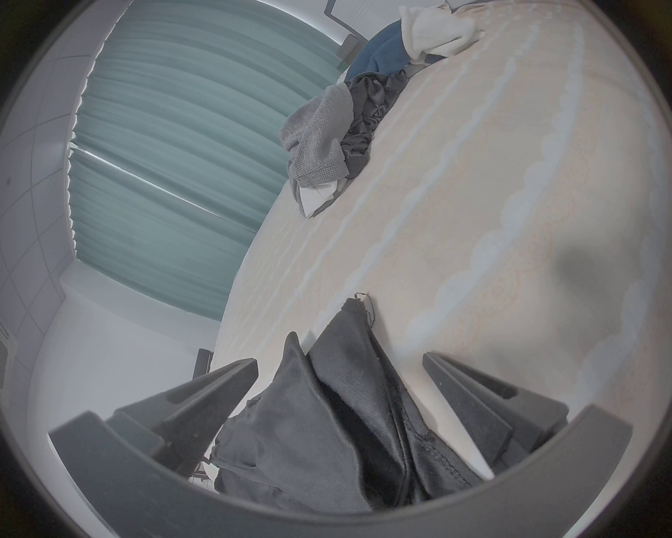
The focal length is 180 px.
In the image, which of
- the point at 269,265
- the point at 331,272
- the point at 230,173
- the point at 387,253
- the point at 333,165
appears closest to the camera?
the point at 387,253

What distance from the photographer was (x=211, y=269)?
5.888ft

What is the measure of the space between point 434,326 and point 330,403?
8.9 cm

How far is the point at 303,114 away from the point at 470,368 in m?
0.40

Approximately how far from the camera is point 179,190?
1.22 metres

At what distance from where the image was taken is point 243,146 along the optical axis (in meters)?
1.17

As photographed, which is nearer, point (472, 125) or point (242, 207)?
point (472, 125)

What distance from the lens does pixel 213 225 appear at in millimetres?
1505

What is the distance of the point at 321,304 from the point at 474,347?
0.15 m

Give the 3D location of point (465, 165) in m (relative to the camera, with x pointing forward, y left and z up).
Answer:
(0.106, -0.097, 0.077)

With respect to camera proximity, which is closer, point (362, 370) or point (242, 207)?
point (362, 370)

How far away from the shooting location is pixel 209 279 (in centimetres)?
187.3

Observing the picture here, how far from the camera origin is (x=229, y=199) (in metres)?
1.40

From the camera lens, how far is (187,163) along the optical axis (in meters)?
1.11

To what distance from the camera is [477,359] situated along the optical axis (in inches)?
2.64

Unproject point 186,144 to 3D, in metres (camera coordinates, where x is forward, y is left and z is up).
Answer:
(1.019, 1.214, 1.006)

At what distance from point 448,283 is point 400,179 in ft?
0.39

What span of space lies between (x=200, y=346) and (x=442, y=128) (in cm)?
292.0

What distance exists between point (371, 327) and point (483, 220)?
0.10 meters

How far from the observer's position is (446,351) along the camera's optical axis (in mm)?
82

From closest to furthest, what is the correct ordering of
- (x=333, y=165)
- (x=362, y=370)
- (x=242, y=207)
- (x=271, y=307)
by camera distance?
(x=362, y=370) < (x=333, y=165) < (x=271, y=307) < (x=242, y=207)

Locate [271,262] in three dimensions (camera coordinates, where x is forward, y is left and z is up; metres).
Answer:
(0.503, 0.185, 0.018)
